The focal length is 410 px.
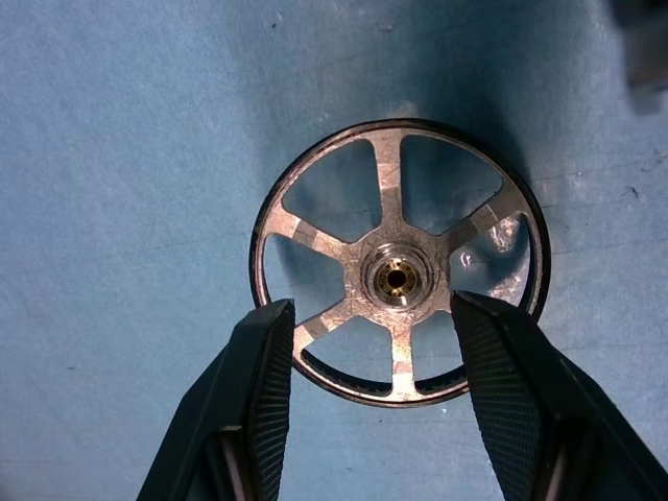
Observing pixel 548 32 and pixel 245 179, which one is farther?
pixel 245 179

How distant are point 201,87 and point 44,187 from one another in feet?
0.32

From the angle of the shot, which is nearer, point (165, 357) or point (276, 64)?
point (276, 64)

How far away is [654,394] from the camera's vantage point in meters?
0.15

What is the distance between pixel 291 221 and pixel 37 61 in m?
0.12

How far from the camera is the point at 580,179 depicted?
12.0 centimetres

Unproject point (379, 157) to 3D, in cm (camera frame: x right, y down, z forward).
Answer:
(1.2, -2.6, 11.2)

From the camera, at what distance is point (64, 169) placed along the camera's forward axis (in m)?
0.17

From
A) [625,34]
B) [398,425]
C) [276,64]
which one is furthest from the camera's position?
[398,425]

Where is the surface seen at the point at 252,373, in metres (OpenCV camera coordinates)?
(-0.014, 0.021, 0.071)

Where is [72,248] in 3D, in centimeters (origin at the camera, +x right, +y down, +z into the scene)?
(-12.0, -0.2, 18.7)

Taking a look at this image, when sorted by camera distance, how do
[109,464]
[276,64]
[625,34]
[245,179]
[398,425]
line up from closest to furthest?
[625,34], [276,64], [245,179], [398,425], [109,464]

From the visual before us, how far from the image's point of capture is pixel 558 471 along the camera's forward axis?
6.3 cm

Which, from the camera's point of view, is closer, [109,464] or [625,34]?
[625,34]

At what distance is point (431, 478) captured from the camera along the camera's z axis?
18.6 centimetres

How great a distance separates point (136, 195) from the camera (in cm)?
16.8

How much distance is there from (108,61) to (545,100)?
0.15 m

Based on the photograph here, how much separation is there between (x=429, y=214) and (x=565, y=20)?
0.200ft

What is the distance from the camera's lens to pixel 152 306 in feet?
0.62

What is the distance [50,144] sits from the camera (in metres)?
0.17

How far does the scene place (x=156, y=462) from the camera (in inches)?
2.37

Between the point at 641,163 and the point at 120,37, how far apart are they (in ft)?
0.56

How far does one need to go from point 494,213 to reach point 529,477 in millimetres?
69
